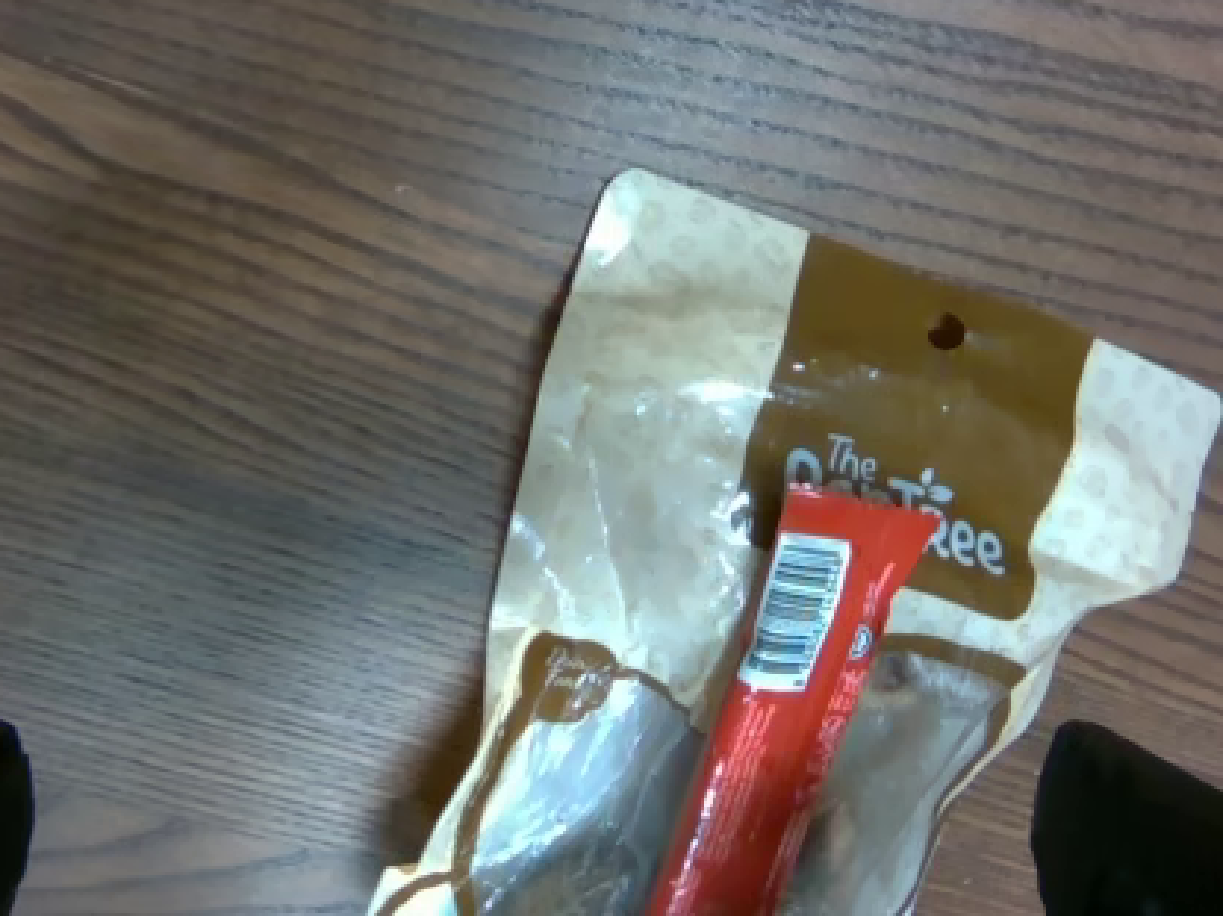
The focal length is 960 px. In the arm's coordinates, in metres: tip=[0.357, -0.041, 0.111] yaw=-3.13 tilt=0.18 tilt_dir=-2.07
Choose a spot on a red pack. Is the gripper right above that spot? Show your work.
Red pack: pixel (853, 540)
Spot straight below the gripper: (468, 427)
Offset right in the picture ≈ 0.073 m
Offset up in the picture ≈ -0.013 m
Picture right, in the arm's axes = (cos(yaw), sin(yaw)) = (cos(-3.13), sin(-3.13)) = (-1.000, -0.012)
Picture up, in the arm's axes = (-sin(yaw), cos(yaw)) = (0.012, -1.000)
Move = offset right · picture right + offset up · picture up = 0.073 · (-1.000, -0.012) + (-0.013) · (0.012, -1.000) = (-0.073, 0.012) m
Goal = tip + move = (0.357, -0.041) + (-0.073, 0.012) = (0.284, -0.029) m
Length of the move = √((-0.073)² + 0.012²) = 0.074 m
Lined up (within 0.02 m)? 0.074 ≥ 0.02, so no
